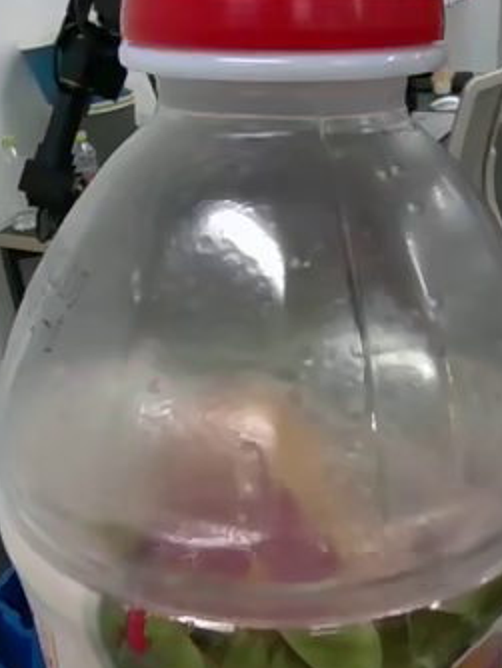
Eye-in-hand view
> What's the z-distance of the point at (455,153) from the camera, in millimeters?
1837 mm.
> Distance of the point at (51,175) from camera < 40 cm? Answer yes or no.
No.
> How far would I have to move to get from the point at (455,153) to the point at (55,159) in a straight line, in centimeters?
127.0 cm.
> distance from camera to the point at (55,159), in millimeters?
796 mm.
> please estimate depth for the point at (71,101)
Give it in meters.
0.789 m.
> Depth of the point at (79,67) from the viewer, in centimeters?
77.3 cm.
